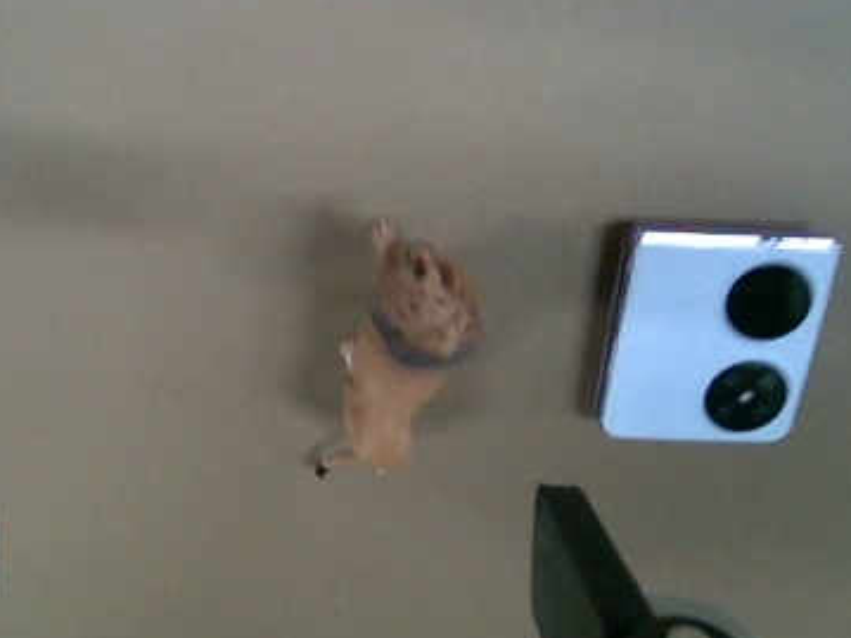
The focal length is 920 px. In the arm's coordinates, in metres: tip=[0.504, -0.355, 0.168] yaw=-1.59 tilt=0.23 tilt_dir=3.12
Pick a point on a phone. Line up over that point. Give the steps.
Phone: pixel (719, 335)
Where the gripper would land: (292, 211)
Error right in the picture ≈ 0.150 m
Error up in the picture ≈ -0.042 m
Picture right, in the arm's axes = (cos(yaw), sin(yaw)) = (cos(-1.59), sin(-1.59)) = (-0.019, -1.000)
Picture up, in the arm's axes = (-sin(yaw), cos(yaw)) = (1.000, -0.019)
Move = error right · picture right + error up · picture up = 0.150 · (-0.019, -1.000) + (-0.042) · (1.000, -0.019) = (-0.045, -0.149) m
New position = tip + move = (0.504, -0.355) + (-0.045, -0.149) = (0.459, -0.504) m
Distance to move = √((-0.045)² + (-0.149)²) = 0.156 m
Lined up before the move (within 0.02 m)? 0.156 ≥ 0.02, so no
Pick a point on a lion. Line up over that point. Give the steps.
Lion: pixel (408, 359)
Where the gripper would land: (292, 211)
Error right in the picture ≈ 0.035 m
Error up in the picture ≈ -0.022 m
Picture right, in the arm's axes = (cos(yaw), sin(yaw)) = (cos(-1.59), sin(-1.59)) = (-0.019, -1.000)
Picture up, in the arm's axes = (-sin(yaw), cos(yaw)) = (1.000, -0.019)
Move = error right · picture right + error up · picture up = 0.035 · (-0.019, -1.000) + (-0.022) · (1.000, -0.019) = (-0.023, -0.035) m
New position = tip + move = (0.504, -0.355) + (-0.023, -0.035) = (0.481, -0.390) m
Distance to move = √((-0.023)² + (-0.035)²) = 0.042 m
Lined up before the move (within 0.02 m)? 0.042 ≥ 0.02, so no
